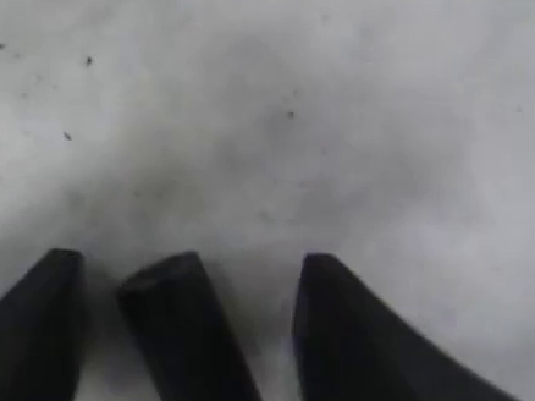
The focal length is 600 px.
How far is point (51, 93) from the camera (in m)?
0.13
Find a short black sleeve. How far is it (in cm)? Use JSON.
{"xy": [188, 356], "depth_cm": 11.2}
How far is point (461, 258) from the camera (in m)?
0.14
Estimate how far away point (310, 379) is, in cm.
10.8
